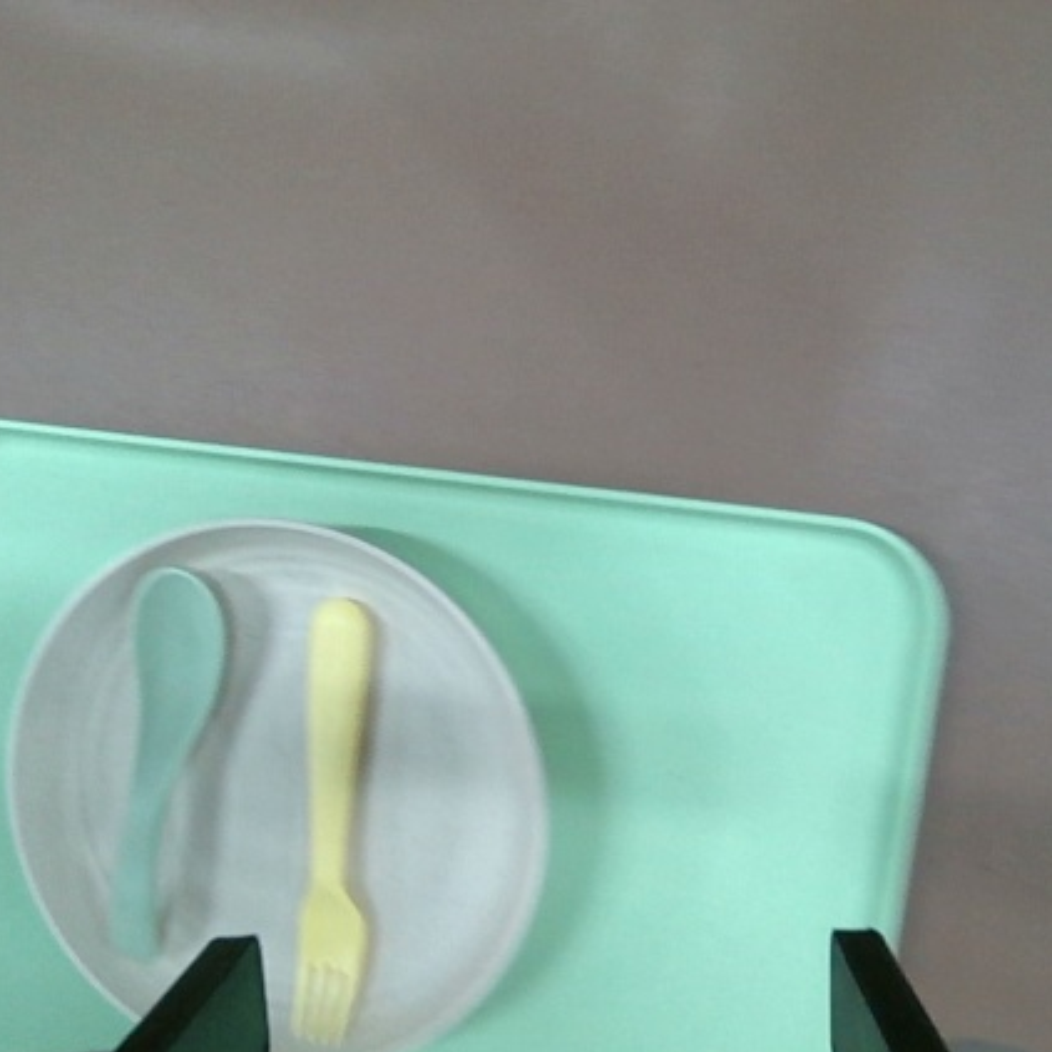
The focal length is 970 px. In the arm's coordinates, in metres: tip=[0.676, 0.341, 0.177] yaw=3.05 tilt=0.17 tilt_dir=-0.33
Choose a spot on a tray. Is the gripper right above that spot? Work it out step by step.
Tray: at (754, 747)
Where the gripper would land: (658, 732)
Offset right in the picture ≈ 0.033 m
Offset up in the picture ≈ -0.005 m
Picture right, in the arm's axes = (cos(yaw), sin(yaw)) = (cos(3.05), sin(3.05)) = (-0.996, 0.091)
Picture up, in the arm's axes = (-sin(yaw), cos(yaw)) = (-0.091, -0.996)
Move = offset right × picture right + offset up × picture up = 0.033 × (-0.996, 0.091) + (-0.005) × (-0.091, -0.996) = (-0.032, 0.008) m
Target = tip + move = (0.676, 0.341) + (-0.032, 0.008) = (0.644, 0.349) m
Length of the move = √((-0.032)² + 0.008²) = 0.033 m
Lined up (within 0.02 m)? 0.033 ≥ 0.02, so no
